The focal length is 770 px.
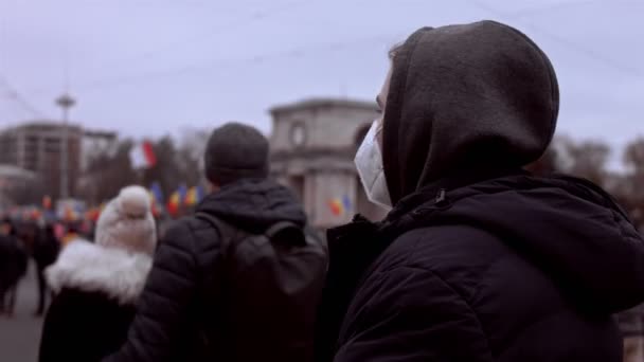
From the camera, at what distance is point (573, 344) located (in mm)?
1468

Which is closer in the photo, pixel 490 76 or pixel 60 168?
pixel 490 76

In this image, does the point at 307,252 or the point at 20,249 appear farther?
the point at 20,249

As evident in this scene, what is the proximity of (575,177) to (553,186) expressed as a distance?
0.11m

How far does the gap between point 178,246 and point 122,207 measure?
29.6 inches

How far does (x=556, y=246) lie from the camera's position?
1.45 meters

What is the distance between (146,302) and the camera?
2.92m

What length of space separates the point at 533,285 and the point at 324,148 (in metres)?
57.4

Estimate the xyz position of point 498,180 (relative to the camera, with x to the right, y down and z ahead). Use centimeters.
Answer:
(36, 0, 158)

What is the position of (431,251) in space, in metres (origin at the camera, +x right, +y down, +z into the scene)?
(0.21, 0.13, 1.45)

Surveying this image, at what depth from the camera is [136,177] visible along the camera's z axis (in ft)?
157

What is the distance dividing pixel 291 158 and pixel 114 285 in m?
58.3

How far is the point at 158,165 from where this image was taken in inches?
2092

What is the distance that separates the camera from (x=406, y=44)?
1730mm

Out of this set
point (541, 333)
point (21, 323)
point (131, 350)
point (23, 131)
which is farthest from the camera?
point (23, 131)

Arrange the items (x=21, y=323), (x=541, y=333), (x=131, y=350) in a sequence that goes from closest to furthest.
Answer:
(x=541, y=333) < (x=131, y=350) < (x=21, y=323)

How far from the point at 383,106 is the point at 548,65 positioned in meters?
0.40

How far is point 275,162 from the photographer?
64.0 m

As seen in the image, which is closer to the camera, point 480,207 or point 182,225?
point 480,207

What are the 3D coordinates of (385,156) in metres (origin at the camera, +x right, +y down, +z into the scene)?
(0.14, -0.06, 1.71)

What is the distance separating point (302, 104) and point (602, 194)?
58.7 metres

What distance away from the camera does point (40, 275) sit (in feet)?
49.8

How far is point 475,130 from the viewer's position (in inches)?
61.2
